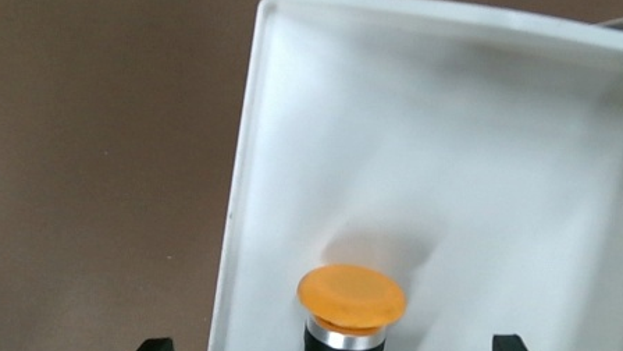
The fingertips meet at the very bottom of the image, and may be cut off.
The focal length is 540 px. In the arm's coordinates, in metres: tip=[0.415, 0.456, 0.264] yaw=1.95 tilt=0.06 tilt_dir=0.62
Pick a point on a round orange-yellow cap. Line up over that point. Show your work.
Round orange-yellow cap: at (348, 297)
Spot straight below the gripper: (335, 321)
Gap right in the image ≈ 0.004 m
Gap up in the image ≈ 0.006 m
Image right, in the arm's axes = (cos(yaw), sin(yaw)) = (cos(1.95), sin(1.95)) = (-0.370, 0.929)
Image up, in the arm's axes = (-sin(yaw), cos(yaw)) = (-0.929, -0.370)
Move = gap right × image right + gap up × image up = 0.004 × (-0.370, 0.929) + 0.006 × (-0.929, -0.370) = (-0.007, 0.001) m
New position = tip + move = (0.415, 0.456) + (-0.007, 0.001) = (0.408, 0.457) m
Length of the move = √((-0.007)² + 0.001²) = 0.007 m
Lined up already (within 0.02 m)? 0.007 < 0.02, so yes
